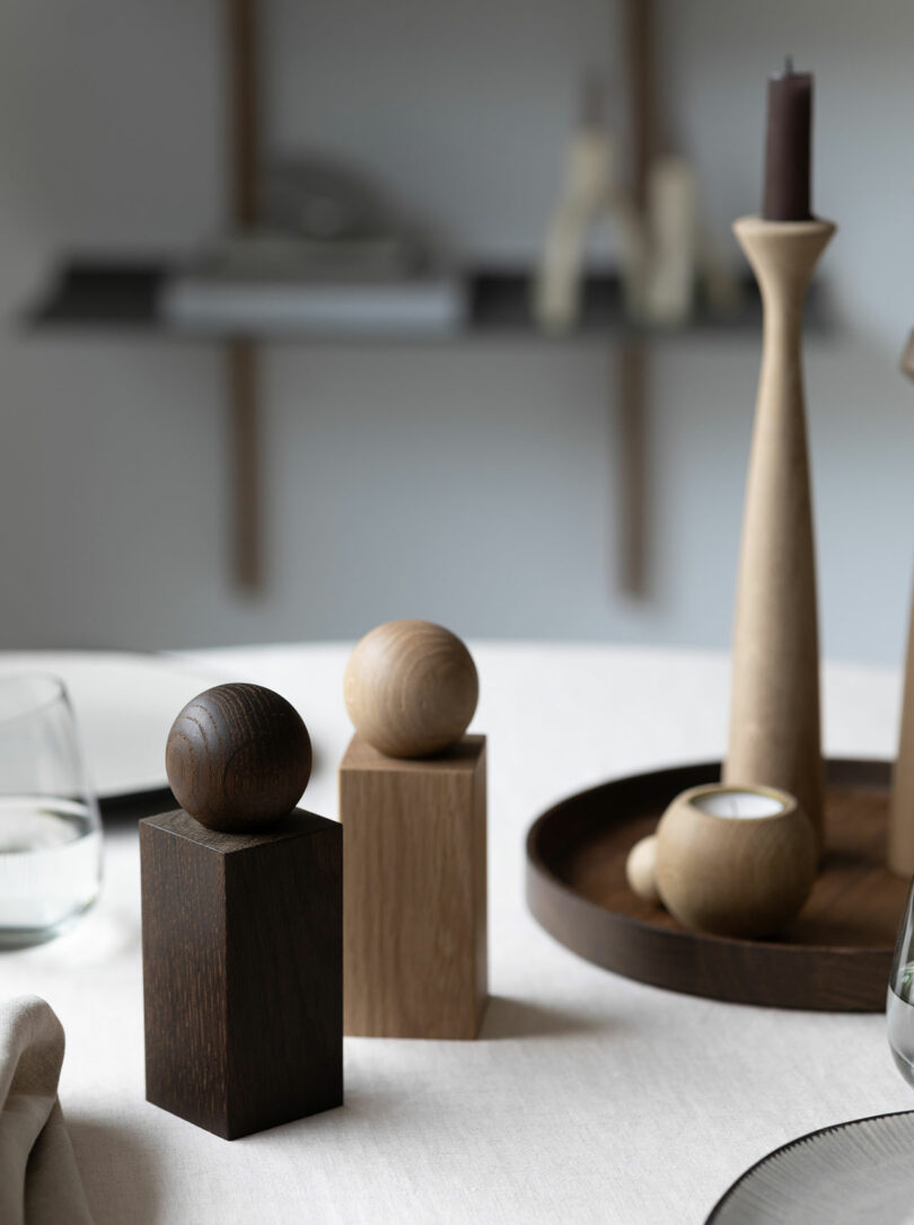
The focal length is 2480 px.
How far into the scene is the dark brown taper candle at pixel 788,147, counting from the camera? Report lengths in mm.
1082 mm

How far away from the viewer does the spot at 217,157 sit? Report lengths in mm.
2547 mm

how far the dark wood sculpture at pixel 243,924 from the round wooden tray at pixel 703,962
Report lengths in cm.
21 cm

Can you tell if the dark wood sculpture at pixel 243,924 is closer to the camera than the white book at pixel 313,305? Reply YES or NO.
YES

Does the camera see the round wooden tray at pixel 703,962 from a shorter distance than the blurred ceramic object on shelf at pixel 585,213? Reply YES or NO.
YES

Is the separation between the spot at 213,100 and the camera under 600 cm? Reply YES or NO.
YES

